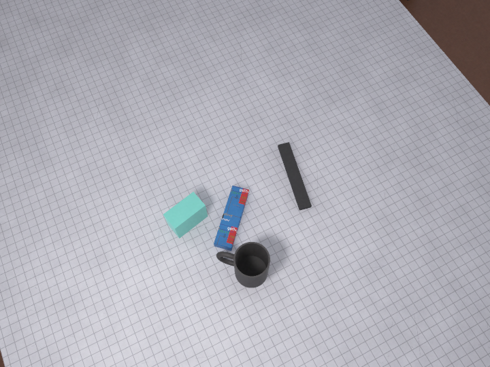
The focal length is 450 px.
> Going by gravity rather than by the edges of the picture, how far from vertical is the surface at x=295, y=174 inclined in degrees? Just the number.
90
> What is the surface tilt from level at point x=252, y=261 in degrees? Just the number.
0
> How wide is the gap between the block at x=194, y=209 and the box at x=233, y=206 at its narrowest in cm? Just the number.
3.2
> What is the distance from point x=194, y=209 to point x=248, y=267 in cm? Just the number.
15.7
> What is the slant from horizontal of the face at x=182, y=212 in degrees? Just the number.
0
